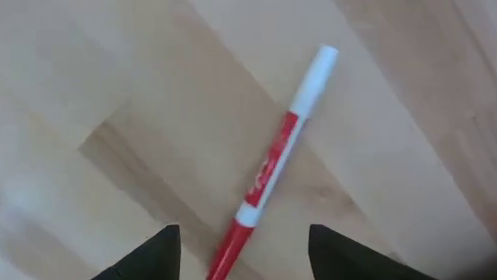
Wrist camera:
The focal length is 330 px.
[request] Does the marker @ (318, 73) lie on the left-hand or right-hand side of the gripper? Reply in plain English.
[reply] For alignment with the marker @ (318, 73), the direction of travel is right.
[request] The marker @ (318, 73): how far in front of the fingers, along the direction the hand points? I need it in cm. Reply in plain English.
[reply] Counting only the direction the gripper points, the marker @ (318, 73) is ahead of the jaw tips by 4.9 cm.
